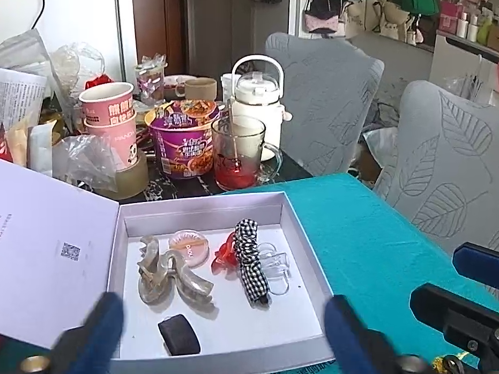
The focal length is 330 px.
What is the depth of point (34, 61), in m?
0.46
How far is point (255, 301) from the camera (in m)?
0.34
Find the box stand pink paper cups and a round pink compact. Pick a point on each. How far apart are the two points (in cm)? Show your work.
Box stand pink paper cups: pixel (110, 114), depth ≈ 43.2 cm
Round pink compact: pixel (190, 246), depth ≈ 39.5 cm
Offset in the image plane ≈ 21.5 cm
Depth offset = 43.2 − 39.5 = 3.7 cm
Distance = √(offset in the image plane² + depth offset²) = √(21.5² + 3.7²) = 21.8 cm
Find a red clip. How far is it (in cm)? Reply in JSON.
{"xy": [224, 256], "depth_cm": 37.6}
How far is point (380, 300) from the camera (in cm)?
33.8
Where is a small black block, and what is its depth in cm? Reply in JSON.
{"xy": [178, 335], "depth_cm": 27.4}
